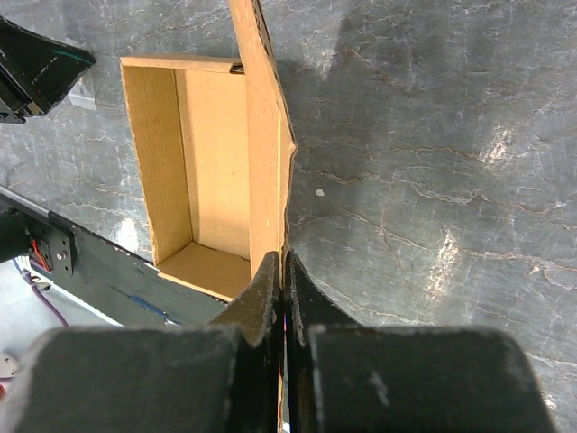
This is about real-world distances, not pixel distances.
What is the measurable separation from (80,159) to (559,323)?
0.469 meters

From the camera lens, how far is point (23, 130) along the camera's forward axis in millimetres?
426

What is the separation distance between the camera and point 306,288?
10.3cm

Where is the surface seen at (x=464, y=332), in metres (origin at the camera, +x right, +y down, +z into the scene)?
(0.017, 0.011, 0.034)

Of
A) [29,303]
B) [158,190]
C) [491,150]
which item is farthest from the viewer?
[29,303]

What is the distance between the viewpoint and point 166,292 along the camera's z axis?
15.98 inches

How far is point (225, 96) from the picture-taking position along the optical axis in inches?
10.56

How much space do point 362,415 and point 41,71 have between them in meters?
0.368

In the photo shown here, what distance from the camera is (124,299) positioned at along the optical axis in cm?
44.3

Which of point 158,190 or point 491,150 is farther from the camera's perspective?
point 158,190

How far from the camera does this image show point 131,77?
0.244 metres

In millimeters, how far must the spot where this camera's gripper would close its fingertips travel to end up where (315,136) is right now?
145

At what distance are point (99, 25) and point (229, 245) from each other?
237 mm

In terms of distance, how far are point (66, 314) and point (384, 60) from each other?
0.551 metres

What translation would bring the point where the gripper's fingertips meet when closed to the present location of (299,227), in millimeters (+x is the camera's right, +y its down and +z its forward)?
(13, -9, 151)

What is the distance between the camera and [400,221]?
0.858 feet

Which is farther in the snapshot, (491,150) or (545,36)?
(491,150)

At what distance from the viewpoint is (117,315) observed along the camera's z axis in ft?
1.511

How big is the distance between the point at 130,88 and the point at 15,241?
342 millimetres

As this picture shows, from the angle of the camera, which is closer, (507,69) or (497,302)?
(507,69)

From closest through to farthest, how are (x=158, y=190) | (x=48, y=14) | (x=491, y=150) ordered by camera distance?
(x=491, y=150) < (x=158, y=190) < (x=48, y=14)

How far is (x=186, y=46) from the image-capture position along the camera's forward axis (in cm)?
29.1

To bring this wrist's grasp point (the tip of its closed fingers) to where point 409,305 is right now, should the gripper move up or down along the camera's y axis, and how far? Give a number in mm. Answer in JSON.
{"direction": "down", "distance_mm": 52}

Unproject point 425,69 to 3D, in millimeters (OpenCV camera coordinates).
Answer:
(88, -94, 222)

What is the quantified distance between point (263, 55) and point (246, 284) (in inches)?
8.11

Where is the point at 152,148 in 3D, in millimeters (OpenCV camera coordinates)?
(-107, -54, 279)

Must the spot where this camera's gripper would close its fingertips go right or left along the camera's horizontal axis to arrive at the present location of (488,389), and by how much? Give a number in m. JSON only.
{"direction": "right", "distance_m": 0.020}
